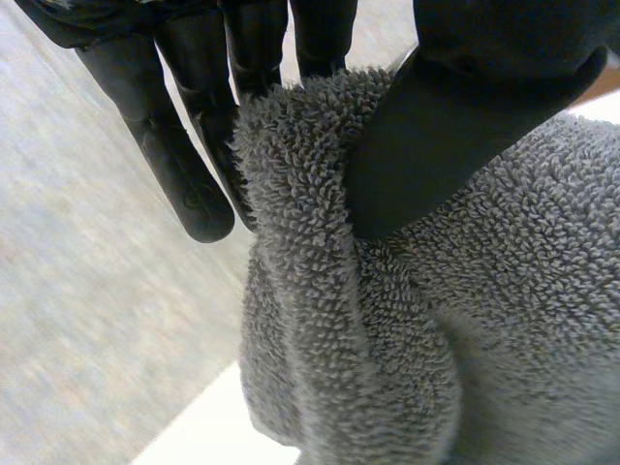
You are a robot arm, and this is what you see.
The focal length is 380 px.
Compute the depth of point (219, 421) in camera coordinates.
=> 0.591 meters.
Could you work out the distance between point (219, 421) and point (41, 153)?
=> 0.520 meters.
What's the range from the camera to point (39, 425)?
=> 0.579 meters.
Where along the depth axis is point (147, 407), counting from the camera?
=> 0.645 meters.
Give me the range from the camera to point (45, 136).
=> 0.620 meters.
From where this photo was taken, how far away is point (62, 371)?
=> 0.597 meters.
